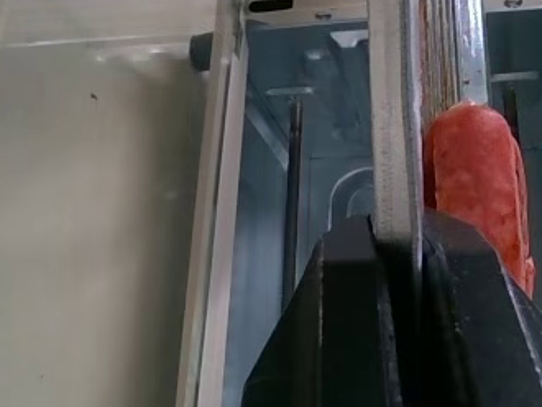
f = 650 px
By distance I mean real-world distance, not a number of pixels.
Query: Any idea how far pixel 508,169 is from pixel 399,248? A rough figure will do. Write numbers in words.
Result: Four centimetres
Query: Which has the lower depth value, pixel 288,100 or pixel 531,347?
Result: Pixel 531,347
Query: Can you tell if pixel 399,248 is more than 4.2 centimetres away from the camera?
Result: Yes
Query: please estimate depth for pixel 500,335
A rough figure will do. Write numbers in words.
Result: Six centimetres
